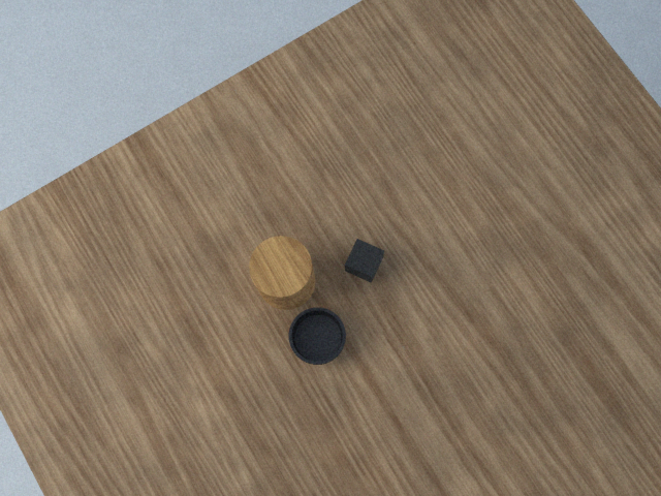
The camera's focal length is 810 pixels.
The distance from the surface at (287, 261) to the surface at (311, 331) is 10 centimeters.
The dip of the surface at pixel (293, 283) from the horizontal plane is 0°.
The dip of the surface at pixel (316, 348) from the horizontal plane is 0°.
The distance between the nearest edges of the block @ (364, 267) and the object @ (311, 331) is 5 centimeters.
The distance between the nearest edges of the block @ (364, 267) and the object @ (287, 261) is 3 centimeters.
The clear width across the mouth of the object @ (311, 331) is 5 centimeters.
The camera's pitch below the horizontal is 76°.
